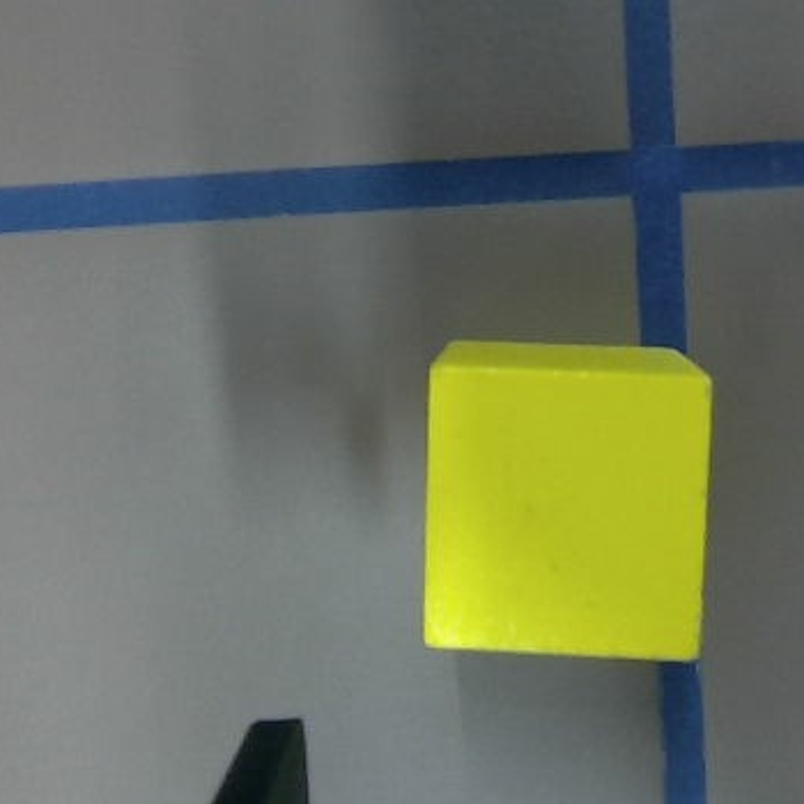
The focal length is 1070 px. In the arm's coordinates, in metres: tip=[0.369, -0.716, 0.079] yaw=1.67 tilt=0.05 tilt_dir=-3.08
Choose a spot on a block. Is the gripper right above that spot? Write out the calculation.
Block: pixel (568, 451)
Going straight down, the gripper lands at: (562, 603)
Error right in the picture ≈ -0.001 m
Error up in the picture ≈ 0.041 m
Picture right, in the arm's axes = (cos(yaw), sin(yaw)) = (cos(1.67), sin(1.67)) = (-0.099, 0.995)
Picture up, in the arm's axes = (-sin(yaw), cos(yaw)) = (-0.995, -0.099)
Move = error right * picture right + error up * picture up = -0.001 * (-0.099, 0.995) + 0.041 * (-0.995, -0.099) = (-0.041, -0.005) m
Target = tip + move = (0.369, -0.716) + (-0.041, -0.005) = (0.328, -0.721) m
Distance to move = sqrt((-0.041)^2 + (-0.005)^2) = 0.041 m
Lined up (within 0.02 m)? 0.041 >= 0.02, so no
